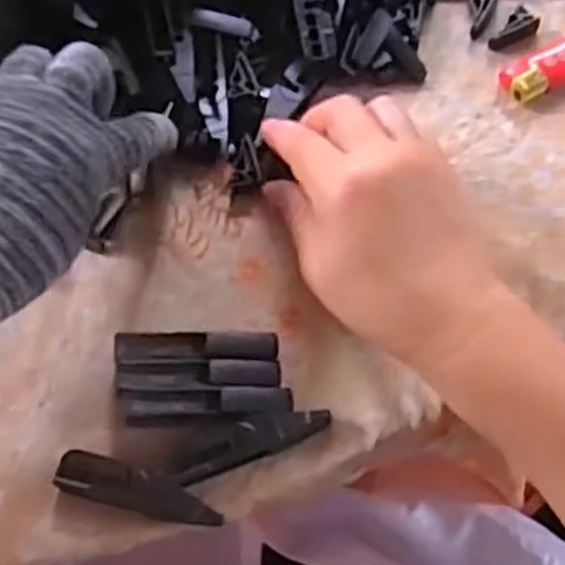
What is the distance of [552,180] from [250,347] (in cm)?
16.6

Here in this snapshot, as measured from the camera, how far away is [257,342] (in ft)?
1.156

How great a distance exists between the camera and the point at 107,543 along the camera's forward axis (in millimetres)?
335

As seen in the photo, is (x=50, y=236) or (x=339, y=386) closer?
(x=50, y=236)

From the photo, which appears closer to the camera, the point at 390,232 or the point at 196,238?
the point at 390,232

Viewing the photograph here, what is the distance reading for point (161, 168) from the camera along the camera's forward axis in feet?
1.298

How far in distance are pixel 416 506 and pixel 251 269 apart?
197 mm

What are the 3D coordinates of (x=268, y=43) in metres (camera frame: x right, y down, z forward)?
(-0.007, -0.120, 0.411)

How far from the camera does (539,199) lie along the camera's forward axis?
1.255ft

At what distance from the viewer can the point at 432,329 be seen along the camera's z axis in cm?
32.1

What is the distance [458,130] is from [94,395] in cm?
21.1

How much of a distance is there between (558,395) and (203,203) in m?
0.182

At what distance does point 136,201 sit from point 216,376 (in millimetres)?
99

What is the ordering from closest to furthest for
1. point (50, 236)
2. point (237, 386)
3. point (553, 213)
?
point (50, 236) → point (237, 386) → point (553, 213)

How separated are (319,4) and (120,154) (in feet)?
0.444

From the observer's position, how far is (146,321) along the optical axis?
1.208ft

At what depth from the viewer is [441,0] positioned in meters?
0.427

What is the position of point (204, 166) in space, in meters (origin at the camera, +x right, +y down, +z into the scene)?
(-0.037, -0.055, 0.395)

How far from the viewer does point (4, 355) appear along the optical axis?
363mm

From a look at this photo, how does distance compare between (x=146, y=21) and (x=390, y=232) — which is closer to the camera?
(x=390, y=232)

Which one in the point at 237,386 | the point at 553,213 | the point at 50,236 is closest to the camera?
the point at 50,236

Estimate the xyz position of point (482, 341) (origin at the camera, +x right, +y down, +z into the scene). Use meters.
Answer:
(0.079, 0.023, 0.318)

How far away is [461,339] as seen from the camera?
319 mm
